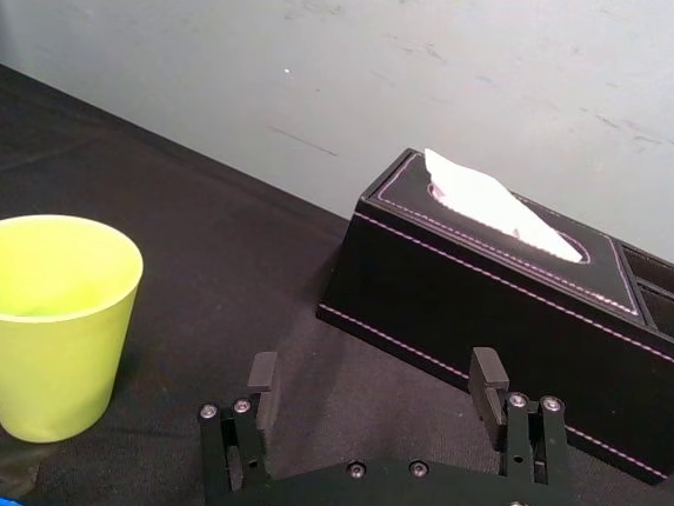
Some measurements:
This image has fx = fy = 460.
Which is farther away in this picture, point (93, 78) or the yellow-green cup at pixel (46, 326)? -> point (93, 78)
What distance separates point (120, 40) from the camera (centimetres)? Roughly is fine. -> 75
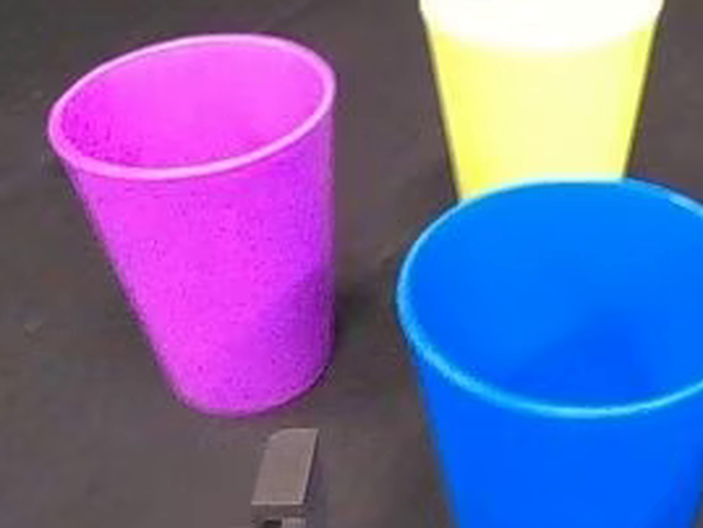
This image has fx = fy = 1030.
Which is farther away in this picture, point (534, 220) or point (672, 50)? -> point (672, 50)
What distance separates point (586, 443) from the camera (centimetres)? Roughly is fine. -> 15
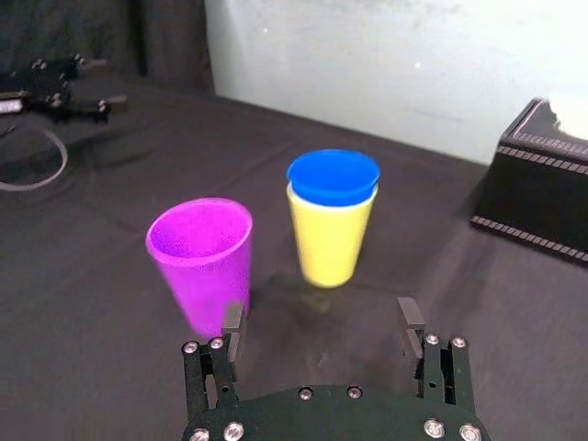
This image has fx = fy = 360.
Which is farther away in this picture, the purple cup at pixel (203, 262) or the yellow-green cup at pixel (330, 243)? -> yellow-green cup
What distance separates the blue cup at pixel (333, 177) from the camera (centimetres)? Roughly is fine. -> 28
